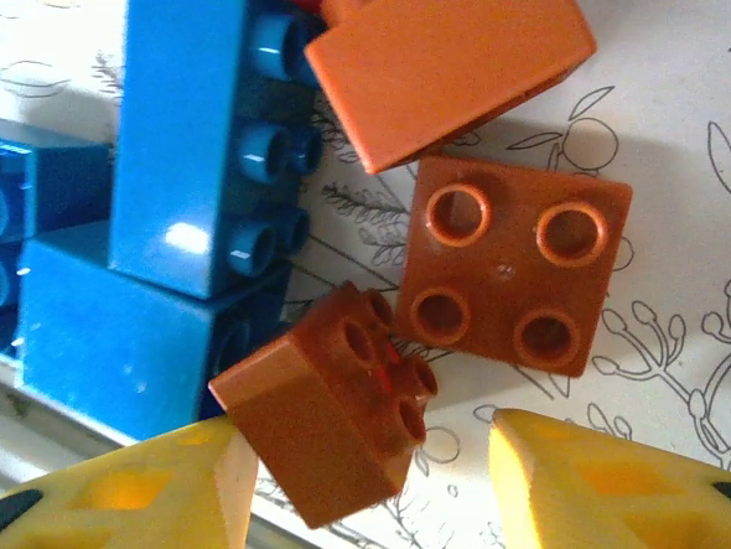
Operator: If the orange-brown lego @ 514,244 swapped spots with whatever lies at the centre of the frame, would the orange-brown lego @ 514,244 head left or right?
Robot: left
Operator: Filling the blank in 'the small blue plastic brick @ 219,143 is to the ___ of the orange-brown lego @ 514,244', which word makes it false, right or left?
Robot: right
Operator: Suppose the picture is rotated 270 degrees counterclockwise. Is the small blue plastic brick @ 219,143 then in the top or bottom half?
Robot: top
